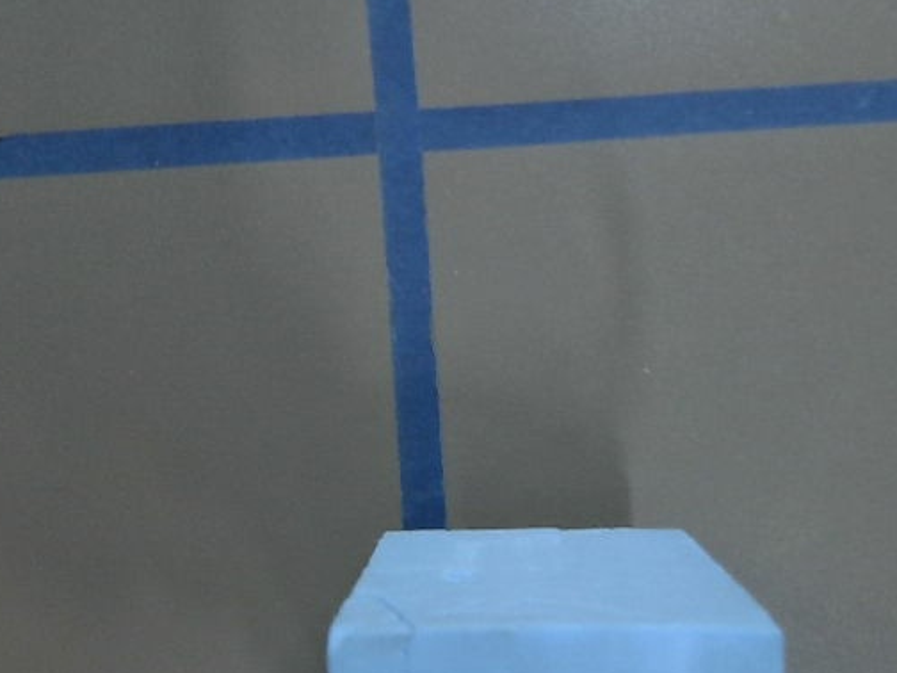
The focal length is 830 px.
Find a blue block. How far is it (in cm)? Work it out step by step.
Pixel: (472, 634)
Endpoints: (330, 634), (780, 634)
Span in pixels = 780 − 330 = 450 px
Actual span ≈ 6.0 cm
Distance = focal length × actual span / span in pixels = 830 × 6.0 / 450 = 11.1 cm
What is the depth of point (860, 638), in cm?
18.9
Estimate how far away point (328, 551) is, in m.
0.19
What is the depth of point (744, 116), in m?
0.19
